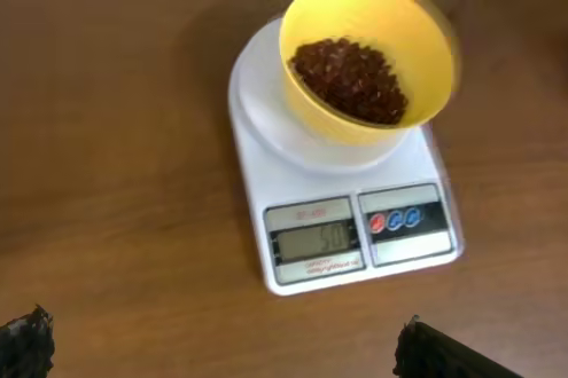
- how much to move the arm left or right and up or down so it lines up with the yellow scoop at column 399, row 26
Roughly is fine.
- 12 cm to the right / 7 cm up
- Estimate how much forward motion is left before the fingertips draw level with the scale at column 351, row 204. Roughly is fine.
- 18 cm
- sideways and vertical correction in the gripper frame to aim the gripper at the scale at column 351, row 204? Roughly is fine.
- 9 cm to the right / 5 cm down
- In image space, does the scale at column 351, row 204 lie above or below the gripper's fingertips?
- above
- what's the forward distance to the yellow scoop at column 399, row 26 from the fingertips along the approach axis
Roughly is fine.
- 23 cm
